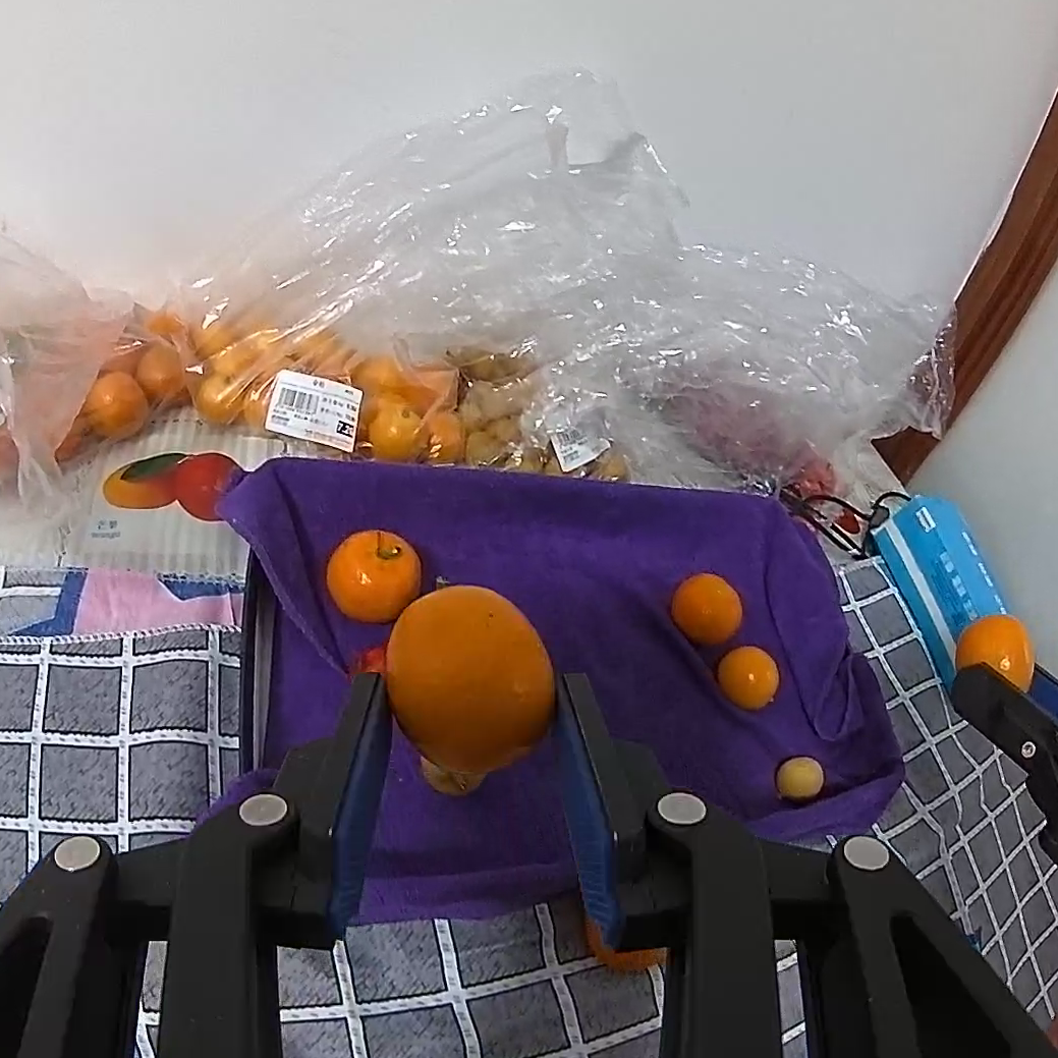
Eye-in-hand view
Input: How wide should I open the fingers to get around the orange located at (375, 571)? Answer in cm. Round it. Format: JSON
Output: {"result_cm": 4}
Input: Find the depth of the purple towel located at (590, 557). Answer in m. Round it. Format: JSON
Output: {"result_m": 0.35}
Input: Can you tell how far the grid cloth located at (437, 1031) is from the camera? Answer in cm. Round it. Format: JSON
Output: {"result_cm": 18}
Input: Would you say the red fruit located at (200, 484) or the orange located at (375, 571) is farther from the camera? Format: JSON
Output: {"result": "red fruit"}
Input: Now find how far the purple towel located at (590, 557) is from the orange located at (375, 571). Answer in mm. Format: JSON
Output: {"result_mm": 136}
